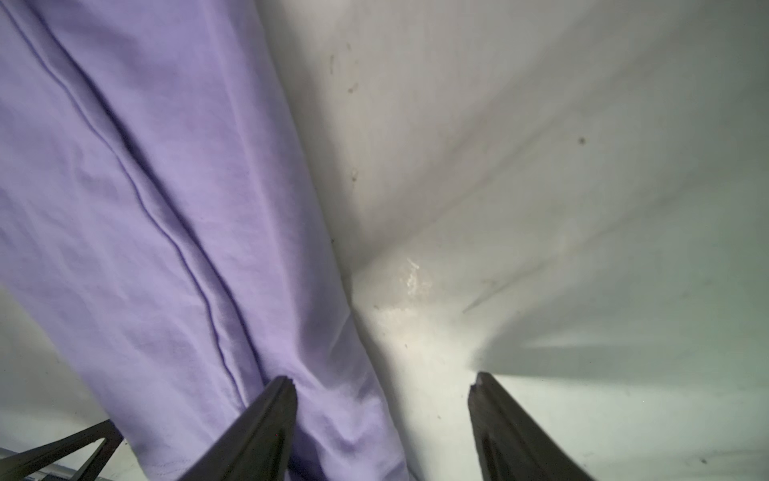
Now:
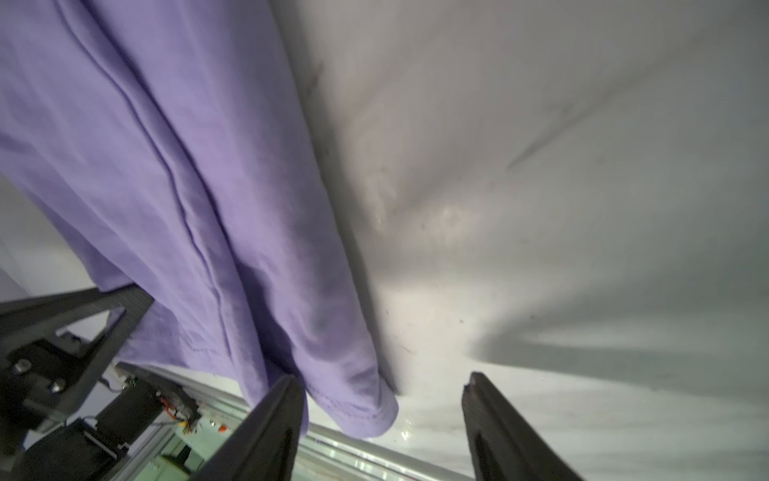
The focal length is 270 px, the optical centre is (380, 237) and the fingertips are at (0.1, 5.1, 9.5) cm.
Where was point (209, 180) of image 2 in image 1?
[243, 308]
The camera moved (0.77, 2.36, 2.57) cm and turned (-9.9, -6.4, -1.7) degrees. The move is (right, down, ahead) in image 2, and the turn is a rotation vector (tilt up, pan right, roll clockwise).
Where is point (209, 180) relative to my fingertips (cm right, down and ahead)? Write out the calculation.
In image 1: (243, 308)
Lens distortion: small, but non-square pixels can throw off triangulation
Estimated depth ~ 8.6 cm
Right of the camera = (x - centre x) * depth / focal length = (209 - 380) * 8.6 / 270 = -5.4 cm
Down from the camera = (y - centre y) * depth / focal length = (180 - 237) * 8.6 / 270 = -1.8 cm
From the fingertips = (right, down, depth) - fingertips = (-5.4, -1.8, 8.6) - (0.1, 5.1, 9.5) = (-5.5, -6.9, -0.9) cm
Between the fingers? no
